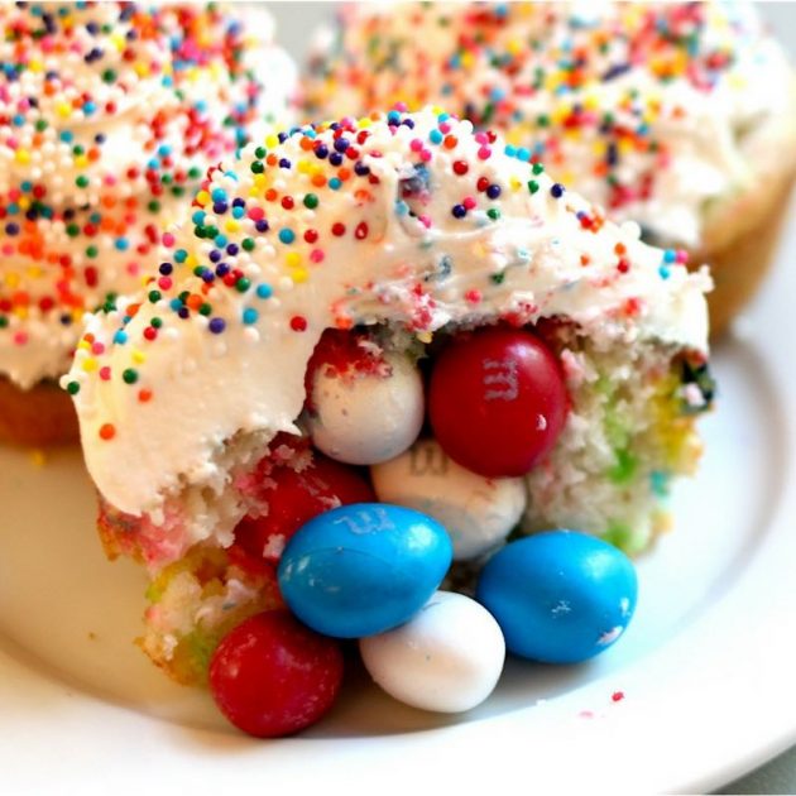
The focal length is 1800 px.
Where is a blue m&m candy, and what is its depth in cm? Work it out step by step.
Location: (363, 569)
Opposite edges: (282, 591), (450, 542)
Size in the image = √((450 - 282)² + (591 - 542)²) = 175 px
True size ≈ 1.7 cm
Distance = focal length × true size / size in the image = 1800 × 1.7 / 175 = 17.5 cm
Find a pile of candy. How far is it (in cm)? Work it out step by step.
Location: (418, 535)
Opposite edges: (274, 735), (543, 345)
Size in the image = √((543 - 274)² + (735 - 345)²) = 474 px
True size ≈ 4.7 cm
Distance = focal length × true size / size in the image = 1800 × 4.7 / 474 = 17.8 cm
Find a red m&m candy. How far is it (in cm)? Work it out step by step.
Location: (497, 401)
Opposite edges: (495, 327), (499, 476)
Size in the image = √((499 - 495)² + (476 - 327)²) = 149 px
True size ≈ 1.5 cm
Distance = focal length × true size / size in the image = 1800 × 1.5 / 149 = 18.1 cm
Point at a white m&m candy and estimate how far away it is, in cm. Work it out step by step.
Location: (452, 497)
Opposite edges: (375, 465), (514, 524)
Size in the image = √((514 - 375)² + (524 - 465)²) = 151 px
True size ≈ 1.5 cm
Distance = focal length × true size / size in the image = 1800 × 1.5 / 151 = 17.9 cm
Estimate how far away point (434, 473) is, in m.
0.18
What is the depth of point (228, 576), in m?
0.18
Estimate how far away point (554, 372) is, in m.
0.18
